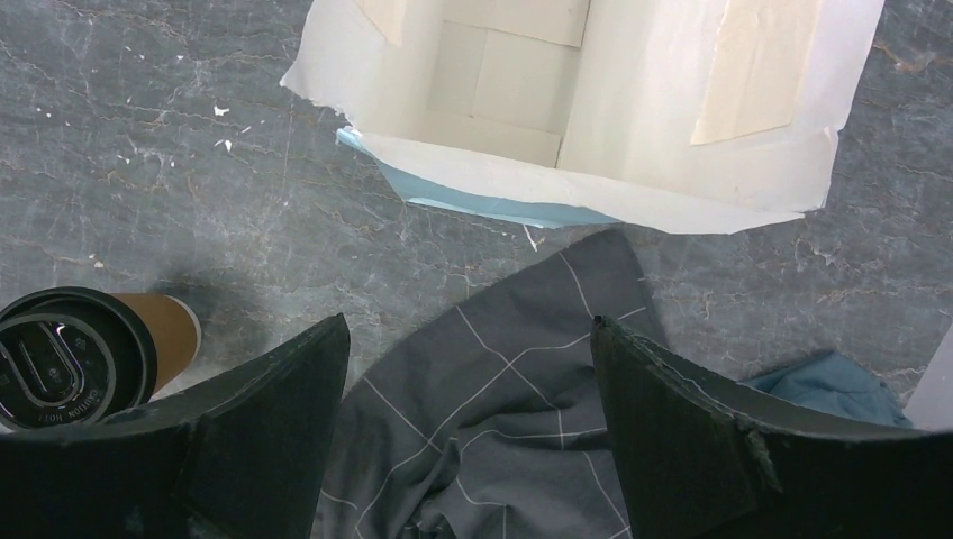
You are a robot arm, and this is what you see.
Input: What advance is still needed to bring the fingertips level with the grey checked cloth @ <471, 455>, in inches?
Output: 1.1
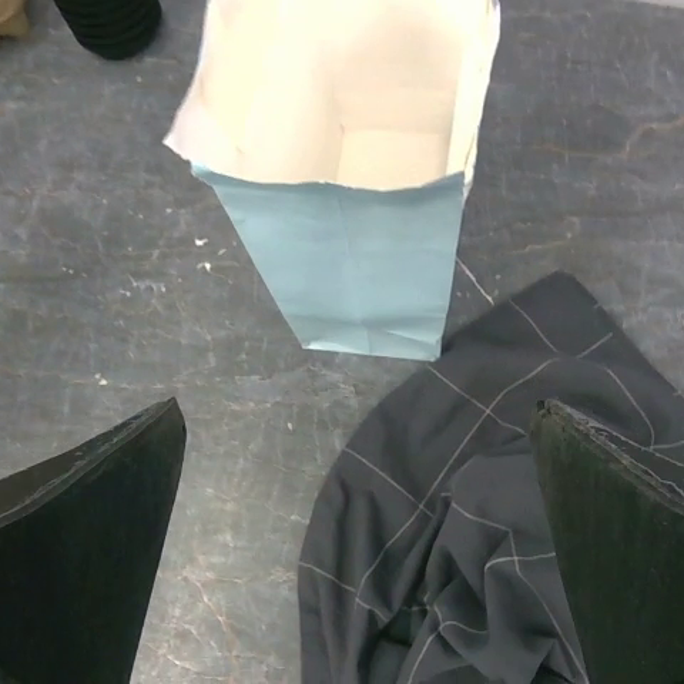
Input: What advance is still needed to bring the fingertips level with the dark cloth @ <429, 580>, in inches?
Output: 2.1
